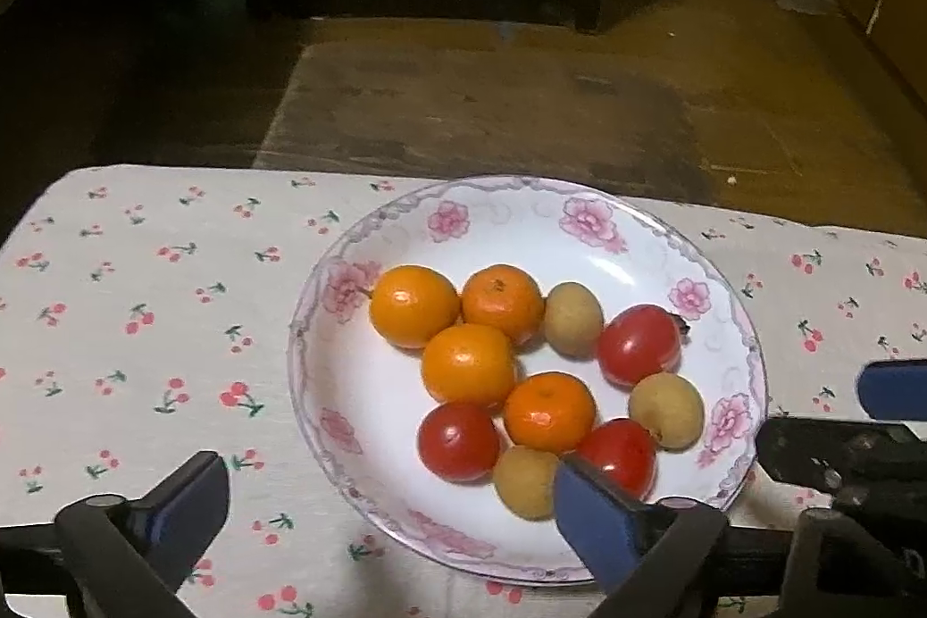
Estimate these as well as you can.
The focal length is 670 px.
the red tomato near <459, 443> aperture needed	1.2in.
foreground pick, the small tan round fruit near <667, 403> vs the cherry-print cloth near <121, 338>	The small tan round fruit.
